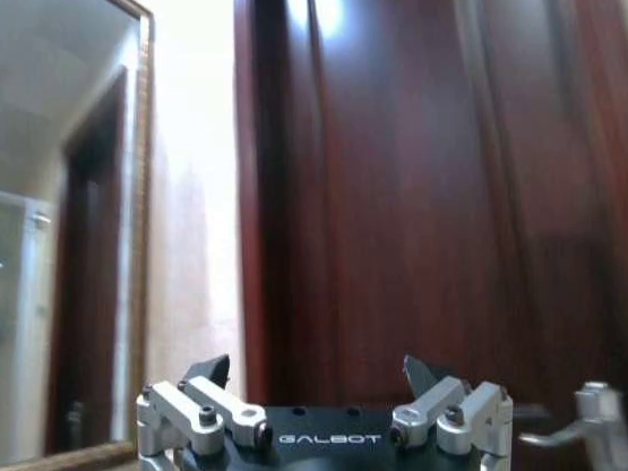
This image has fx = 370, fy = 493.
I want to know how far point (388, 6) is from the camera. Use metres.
approx. 0.793 metres
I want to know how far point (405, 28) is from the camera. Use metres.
approx. 0.761 metres
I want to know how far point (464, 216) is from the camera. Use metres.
approx. 0.642 metres
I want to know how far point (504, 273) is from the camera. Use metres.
approx. 0.590 metres
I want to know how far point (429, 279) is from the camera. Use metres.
approx. 0.667 metres
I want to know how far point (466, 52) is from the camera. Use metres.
approx. 0.675 metres
